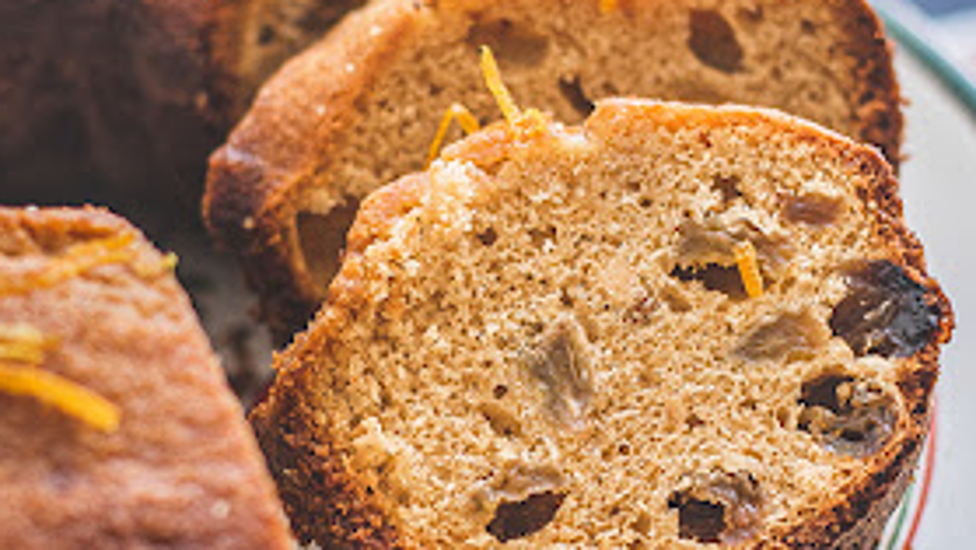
Depth to the cake slice near (606,387), please. I need it in mm. Roughly is fine. Digits only.
=> 458
